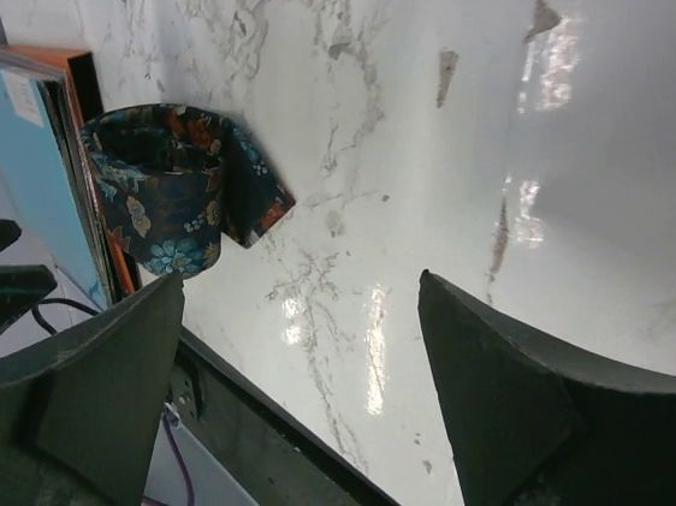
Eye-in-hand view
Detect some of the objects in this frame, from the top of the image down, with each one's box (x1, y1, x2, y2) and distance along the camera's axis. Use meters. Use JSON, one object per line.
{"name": "orange folder", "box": [5, 44, 136, 294], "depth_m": 0.375}
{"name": "floral fabric tie", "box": [82, 103, 295, 279], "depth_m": 0.245}

